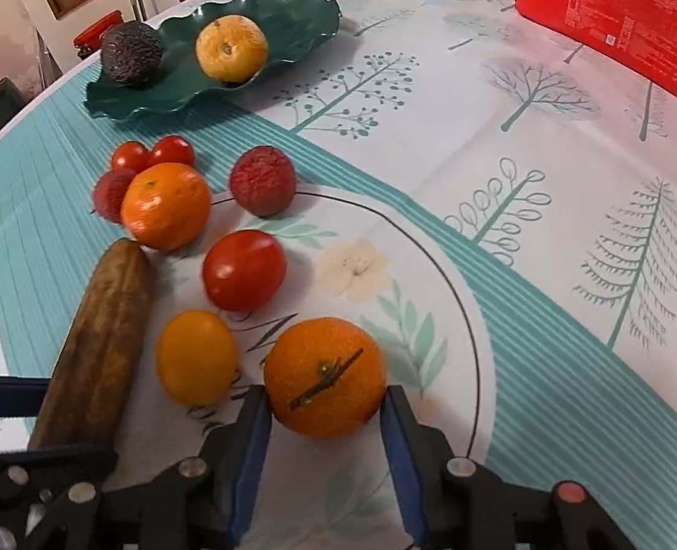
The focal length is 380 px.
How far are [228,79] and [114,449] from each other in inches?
9.52

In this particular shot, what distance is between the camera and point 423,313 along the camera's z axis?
0.15 metres

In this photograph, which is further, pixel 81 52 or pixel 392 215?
pixel 81 52

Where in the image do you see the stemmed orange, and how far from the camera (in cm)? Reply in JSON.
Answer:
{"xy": [324, 376], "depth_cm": 10.4}

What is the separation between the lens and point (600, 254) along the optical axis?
0.16 m

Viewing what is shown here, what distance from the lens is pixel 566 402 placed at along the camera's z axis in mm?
126

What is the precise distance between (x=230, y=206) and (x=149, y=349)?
85 millimetres

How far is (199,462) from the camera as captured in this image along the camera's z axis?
0.07m

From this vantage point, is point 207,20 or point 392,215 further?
point 207,20

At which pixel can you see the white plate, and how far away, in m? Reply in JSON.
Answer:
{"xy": [466, 305], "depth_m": 0.152}

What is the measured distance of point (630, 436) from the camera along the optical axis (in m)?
0.11

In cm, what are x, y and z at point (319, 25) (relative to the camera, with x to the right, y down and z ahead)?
(-1.5, -21.5, 27.2)

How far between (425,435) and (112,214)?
0.617 ft

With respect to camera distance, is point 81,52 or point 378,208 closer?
point 378,208

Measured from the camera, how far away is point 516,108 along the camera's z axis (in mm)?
219

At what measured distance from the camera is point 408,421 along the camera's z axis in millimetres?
95

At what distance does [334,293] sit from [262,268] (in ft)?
0.11

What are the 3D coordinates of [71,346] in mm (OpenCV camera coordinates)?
(-109, 28, 124)

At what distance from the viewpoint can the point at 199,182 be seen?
17.1 centimetres
